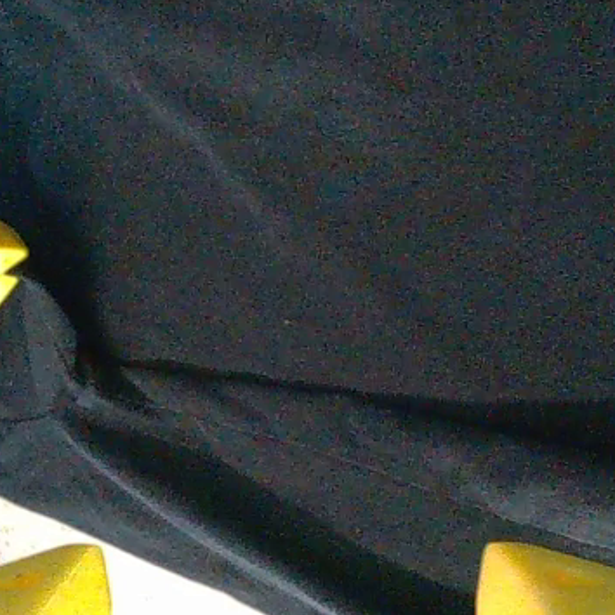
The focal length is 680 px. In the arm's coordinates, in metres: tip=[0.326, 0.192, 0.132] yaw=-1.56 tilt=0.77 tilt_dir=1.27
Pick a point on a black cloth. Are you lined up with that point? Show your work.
Black cloth: pixel (421, 211)
Going straight down, the gripper lands at: (599, 370)
Gap right in the picture ~ -0.055 m
Gap up in the picture ~ 0.039 m
Picture right, in the arm's axes = (cos(yaw), sin(yaw)) = (cos(-1.56), sin(-1.56)) = (0.011, -1.000)
Picture up, in the arm's axes = (-sin(yaw), cos(yaw)) = (1.000, 0.011)
Move = gap right * picture right + gap up * picture up = -0.055 * (0.011, -1.000) + 0.039 * (1.000, 0.011) = (0.038, 0.055) m
New position = tip + move = (0.326, 0.192) + (0.038, 0.055) = (0.364, 0.247) m
Length of the move = sqrt(0.038**2 + 0.055**2) = 0.067 m
Lined up (within 0.02 m)? 0.067 >= 0.02, so no
